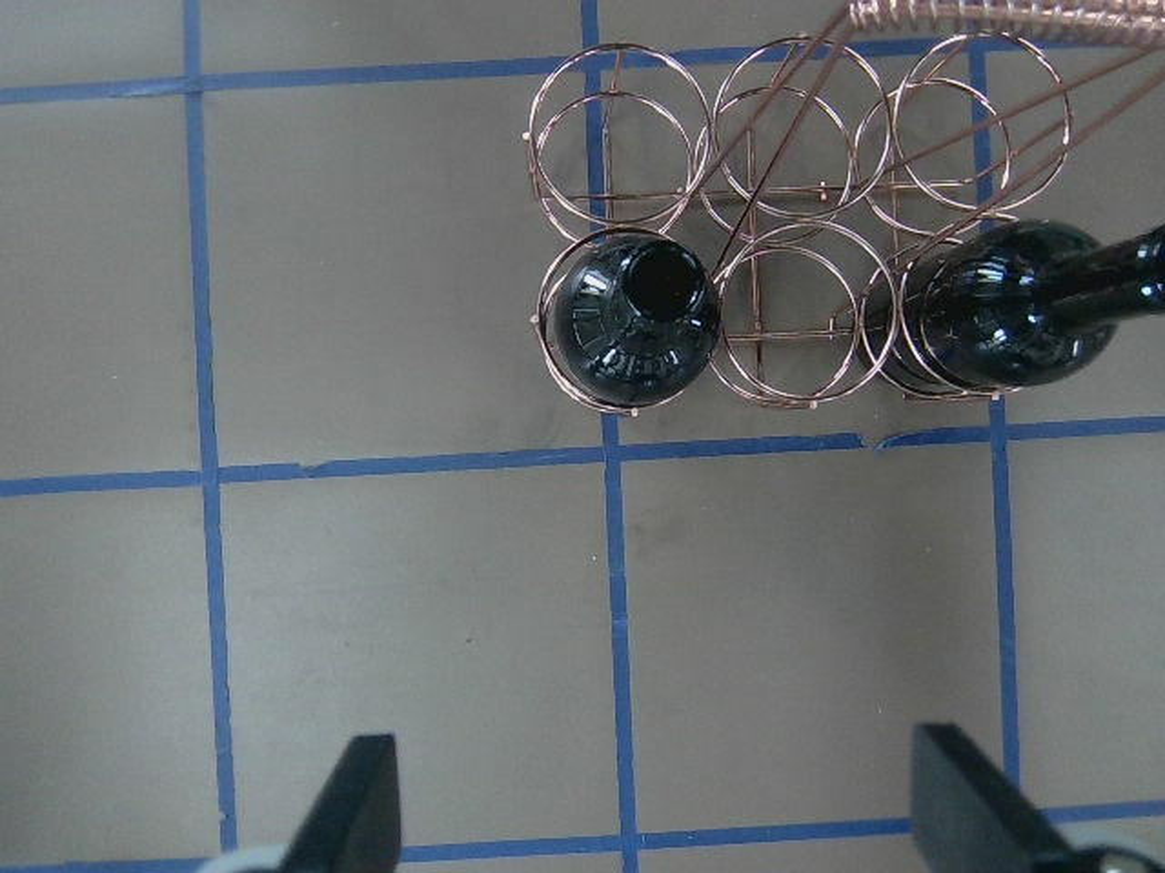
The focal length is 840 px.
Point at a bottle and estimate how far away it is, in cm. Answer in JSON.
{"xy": [638, 308], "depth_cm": 25.9}
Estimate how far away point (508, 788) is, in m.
0.517
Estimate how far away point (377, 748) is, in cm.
13.8
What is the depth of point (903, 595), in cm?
51.8
